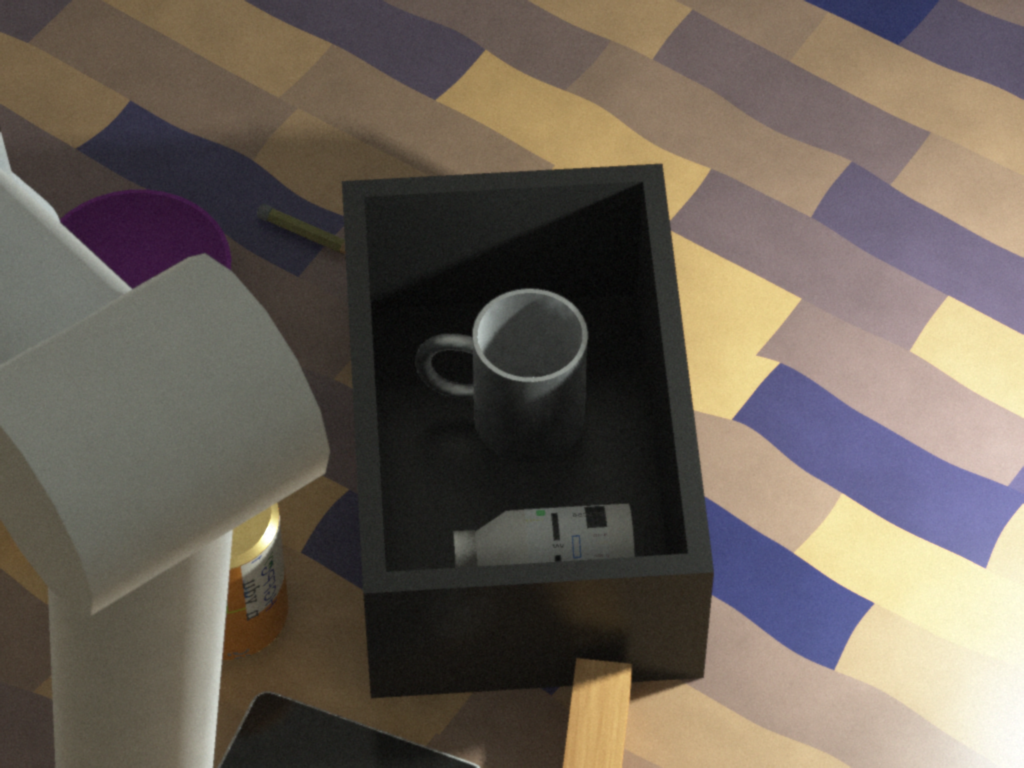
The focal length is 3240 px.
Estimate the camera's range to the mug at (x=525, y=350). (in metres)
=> 2.04m
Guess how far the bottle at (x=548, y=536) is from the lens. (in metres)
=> 1.93m
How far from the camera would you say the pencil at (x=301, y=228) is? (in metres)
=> 2.12m
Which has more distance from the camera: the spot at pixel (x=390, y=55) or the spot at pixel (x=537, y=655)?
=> The spot at pixel (x=390, y=55)
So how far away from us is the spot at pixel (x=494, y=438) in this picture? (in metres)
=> 2.02m
